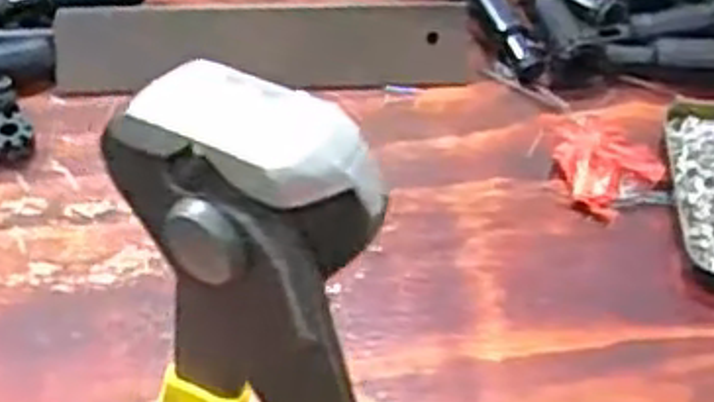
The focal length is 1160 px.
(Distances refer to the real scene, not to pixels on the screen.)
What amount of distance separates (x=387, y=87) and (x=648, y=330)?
0.156 m

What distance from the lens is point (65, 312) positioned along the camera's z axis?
41.8 centimetres

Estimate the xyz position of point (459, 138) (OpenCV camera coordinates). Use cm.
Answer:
(4.3, -2.6, 48.5)

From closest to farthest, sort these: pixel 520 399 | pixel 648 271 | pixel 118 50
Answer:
pixel 520 399, pixel 648 271, pixel 118 50

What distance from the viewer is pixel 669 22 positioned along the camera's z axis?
0.518 meters

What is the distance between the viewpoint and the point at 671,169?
47.0cm

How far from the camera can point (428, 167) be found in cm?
47.1

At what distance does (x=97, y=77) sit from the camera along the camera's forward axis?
0.493 metres

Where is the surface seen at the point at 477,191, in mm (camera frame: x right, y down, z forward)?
(48, -4, 465)

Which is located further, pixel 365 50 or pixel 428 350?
pixel 365 50

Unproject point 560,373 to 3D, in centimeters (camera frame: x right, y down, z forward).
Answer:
(7.2, 6.1, 41.4)

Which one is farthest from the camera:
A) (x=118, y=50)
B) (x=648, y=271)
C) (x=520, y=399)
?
(x=118, y=50)

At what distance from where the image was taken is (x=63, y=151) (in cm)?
46.8

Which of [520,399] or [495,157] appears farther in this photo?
[495,157]

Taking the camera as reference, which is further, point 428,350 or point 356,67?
point 356,67

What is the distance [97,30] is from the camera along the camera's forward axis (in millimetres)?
493

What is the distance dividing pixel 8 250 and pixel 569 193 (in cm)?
22.0

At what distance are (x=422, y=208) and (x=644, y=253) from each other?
8.9cm

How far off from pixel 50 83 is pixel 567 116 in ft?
0.727

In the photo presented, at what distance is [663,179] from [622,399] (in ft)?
0.340

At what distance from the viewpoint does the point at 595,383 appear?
0.413 metres

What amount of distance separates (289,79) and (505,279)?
0.134m

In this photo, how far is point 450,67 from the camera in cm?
50.6
